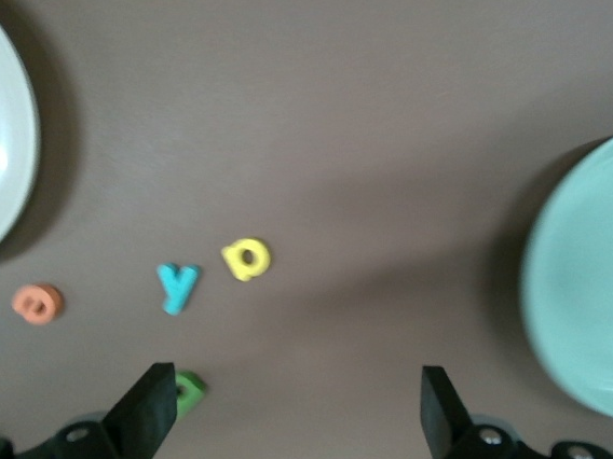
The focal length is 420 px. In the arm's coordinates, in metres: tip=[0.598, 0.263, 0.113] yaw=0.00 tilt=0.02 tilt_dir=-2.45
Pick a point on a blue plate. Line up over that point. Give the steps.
Blue plate: pixel (597, 275)
Spot straight below the gripper: (314, 289)
Offset right in the image ≈ 0.185 m
Offset up in the image ≈ 0.009 m
Image right, in the arm's axes = (cos(yaw), sin(yaw)) = (cos(0.00), sin(0.00)) = (1.000, 0.000)
Image up, in the arm's axes = (-sin(yaw), cos(yaw)) = (0.000, 1.000)
Move = offset right * image right + offset up * image up = 0.185 * (1.000, 0.000) + 0.009 * (0.000, 1.000) = (0.185, 0.009) m
Target = tip + move = (0.598, 0.263) + (0.185, 0.009) = (0.783, 0.272) m
Distance to move = sqrt(0.185^2 + 0.009^2) = 0.185 m
Already lined up (within 0.02 m)? 0.185 >= 0.02, so no
